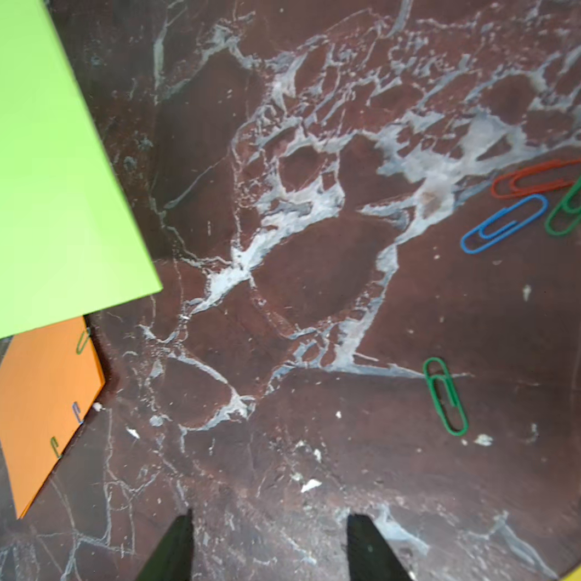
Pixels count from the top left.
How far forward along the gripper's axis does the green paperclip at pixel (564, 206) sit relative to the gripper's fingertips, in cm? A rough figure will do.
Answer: around 6 cm
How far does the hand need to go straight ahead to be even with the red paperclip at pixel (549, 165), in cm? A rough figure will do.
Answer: around 7 cm
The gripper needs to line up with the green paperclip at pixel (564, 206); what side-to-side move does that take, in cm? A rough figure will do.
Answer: right: 10 cm
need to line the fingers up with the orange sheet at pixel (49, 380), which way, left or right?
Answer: left
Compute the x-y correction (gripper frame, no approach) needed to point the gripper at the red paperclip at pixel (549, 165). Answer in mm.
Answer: right: 94 mm, up: 77 mm
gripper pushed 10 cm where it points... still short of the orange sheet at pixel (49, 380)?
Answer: yes
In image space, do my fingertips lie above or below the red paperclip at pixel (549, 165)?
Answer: below
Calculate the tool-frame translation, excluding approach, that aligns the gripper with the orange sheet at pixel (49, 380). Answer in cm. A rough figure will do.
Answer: left: 20 cm, down: 10 cm
